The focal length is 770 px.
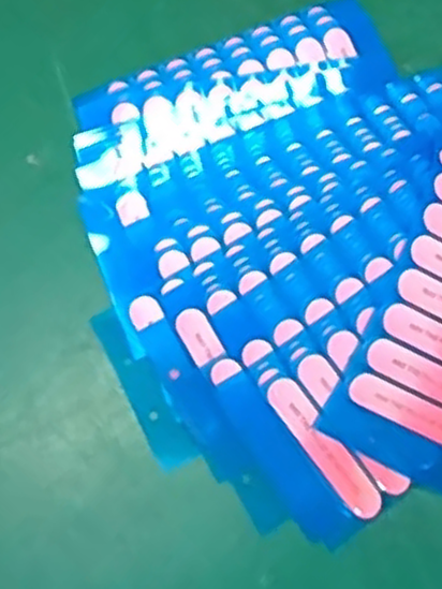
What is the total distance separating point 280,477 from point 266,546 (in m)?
0.022

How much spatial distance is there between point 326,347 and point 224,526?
0.066 metres

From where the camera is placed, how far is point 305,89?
273mm

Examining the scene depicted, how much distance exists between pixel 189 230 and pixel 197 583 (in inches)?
4.34

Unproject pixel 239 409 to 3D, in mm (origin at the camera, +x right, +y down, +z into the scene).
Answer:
(7, 35, 255)

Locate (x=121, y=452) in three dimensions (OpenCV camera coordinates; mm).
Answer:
(-32, 50, 268)

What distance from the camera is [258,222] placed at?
259mm

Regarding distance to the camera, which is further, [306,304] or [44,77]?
[44,77]

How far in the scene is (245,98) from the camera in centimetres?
27.4

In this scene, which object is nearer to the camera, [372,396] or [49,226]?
[372,396]

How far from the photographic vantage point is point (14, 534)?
265mm

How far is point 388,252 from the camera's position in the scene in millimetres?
252

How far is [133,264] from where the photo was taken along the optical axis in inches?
10.46

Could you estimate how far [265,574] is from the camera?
0.845ft

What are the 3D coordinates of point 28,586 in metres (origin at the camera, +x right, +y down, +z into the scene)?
(-0.059, 0.088, 0.262)

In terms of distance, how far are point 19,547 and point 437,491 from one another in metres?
0.134

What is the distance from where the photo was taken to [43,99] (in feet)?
0.954

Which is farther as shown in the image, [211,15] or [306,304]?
[211,15]

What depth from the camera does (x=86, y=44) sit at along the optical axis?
29.5cm

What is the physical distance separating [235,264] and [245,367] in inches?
1.31

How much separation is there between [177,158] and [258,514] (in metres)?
0.120
